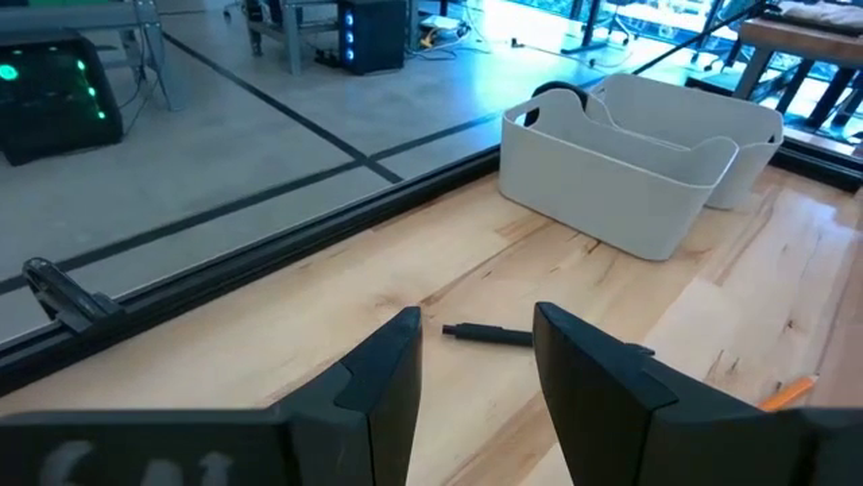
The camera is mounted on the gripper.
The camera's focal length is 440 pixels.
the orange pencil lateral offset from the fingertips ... Right 23.3 cm
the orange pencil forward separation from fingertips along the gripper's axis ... 14.3 cm
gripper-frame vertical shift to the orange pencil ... Down 12.9 cm
